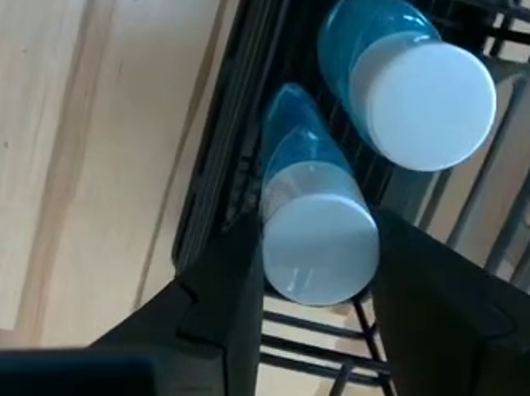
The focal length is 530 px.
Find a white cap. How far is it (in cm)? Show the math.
Pixel: (423, 88)
Opposite edges: (351, 80), (490, 126)
Size in pixels = √((490 − 351)² + (126 − 80)²) = 146 px
Physical size ≈ 2.5 cm
Depth = focal length × physical size / size in pixels = 530 × 2.5 / 146 = 9.1 cm
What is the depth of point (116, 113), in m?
0.189
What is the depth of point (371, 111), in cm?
8.9
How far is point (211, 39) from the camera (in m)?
0.182
